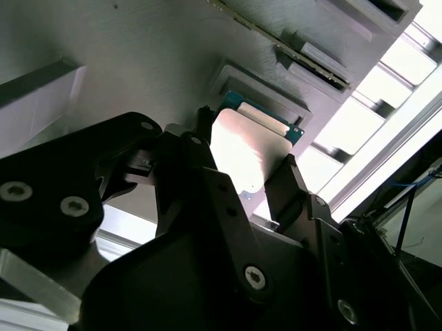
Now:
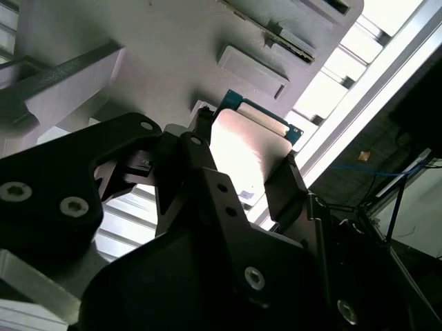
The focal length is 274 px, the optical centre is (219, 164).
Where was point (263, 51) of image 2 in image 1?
[274, 71]
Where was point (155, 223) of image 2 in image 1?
hidden
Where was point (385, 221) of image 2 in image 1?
[392, 231]
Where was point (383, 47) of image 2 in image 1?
[437, 64]
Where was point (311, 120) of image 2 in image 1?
[333, 154]
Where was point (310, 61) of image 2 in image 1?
[342, 87]
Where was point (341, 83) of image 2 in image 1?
[374, 109]
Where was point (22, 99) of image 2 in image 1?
out of view
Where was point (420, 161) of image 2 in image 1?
[432, 171]
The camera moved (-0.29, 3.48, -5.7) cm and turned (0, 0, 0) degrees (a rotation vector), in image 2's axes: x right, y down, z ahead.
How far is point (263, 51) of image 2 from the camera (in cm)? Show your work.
Same point in image 1: (274, 71)
Lens distortion: small
Without the rotation = (274, 71) rotated by (0, 0, 0) degrees = (274, 71)
Parallax in y = 71 - 51 = 20 px
Pixels from centre = 71 - 164 = -93 px
Depth = (focal length · move down - pixels from centre · move ahead) / parallax = (274 · 3.48 - (-93) · (-5.7)) / 20 = (953.52 - 530.1) / 20 = 423.42 / 20 = 21.2 cm
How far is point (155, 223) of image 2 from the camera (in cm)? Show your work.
Same point in image 1: hidden, so can't triangulate
Estimated depth ≈ 32.2 cm
